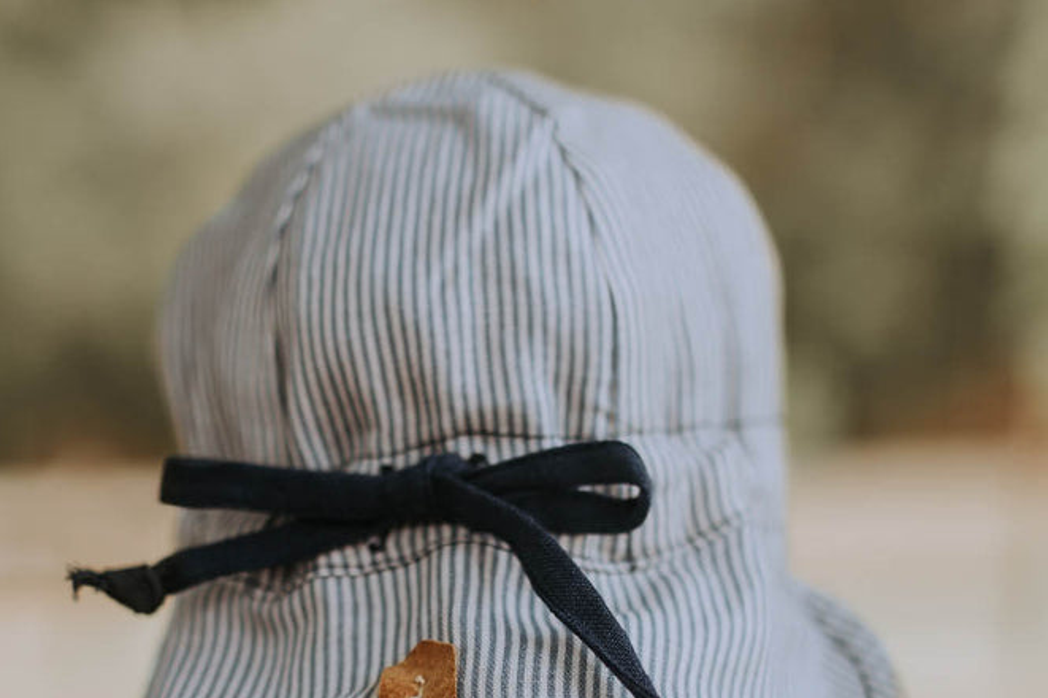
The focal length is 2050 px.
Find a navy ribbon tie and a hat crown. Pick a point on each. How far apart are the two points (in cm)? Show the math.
Navy ribbon tie: pixel (463, 503), depth ≈ 50.9 cm
Hat crown: pixel (473, 281), depth ≈ 52.3 cm
Offset across the image ≈ 5.7 cm
Depth offset = 52.3 - 50.9 = 1.4 cm
Distance = √(offset across the image² + depth offset²) = √(5.7² + 1.4²) = 5.9 cm
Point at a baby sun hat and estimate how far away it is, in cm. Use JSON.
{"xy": [474, 548], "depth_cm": 51.5}
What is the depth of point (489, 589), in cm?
50.7
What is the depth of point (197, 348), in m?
0.581
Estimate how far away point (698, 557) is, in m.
0.525
